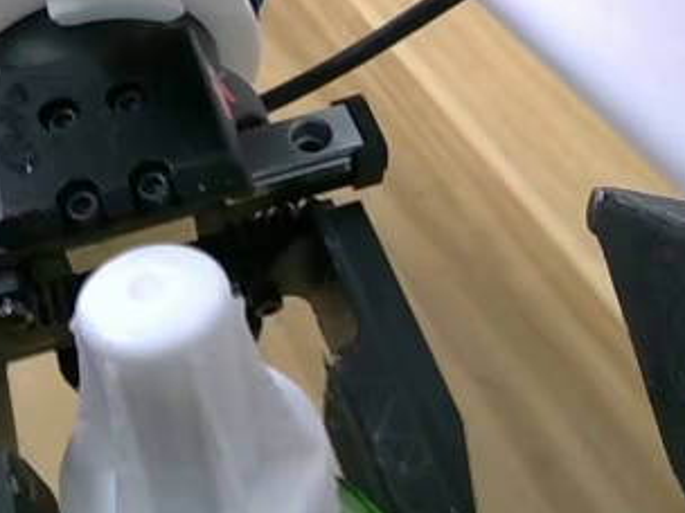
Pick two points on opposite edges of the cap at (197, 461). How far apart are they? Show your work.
Physical span ≈ 2.9 cm
Edges: (64, 461), (332, 461)
Apparent span = 332 − 64 = 268 px
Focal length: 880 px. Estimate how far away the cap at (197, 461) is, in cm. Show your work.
Distance from the camera = focal length × physical span ÷ apparent span = 880 × 2.9 ÷ 268 = 9.5 cm
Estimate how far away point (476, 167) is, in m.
0.377
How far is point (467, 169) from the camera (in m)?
0.377
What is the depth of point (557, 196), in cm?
36.0
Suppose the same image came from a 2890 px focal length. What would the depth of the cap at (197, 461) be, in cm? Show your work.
Distance from the camera = focal length × physical span ÷ apparent span = 2890 × 2.9 ÷ 268 = 31.3 cm
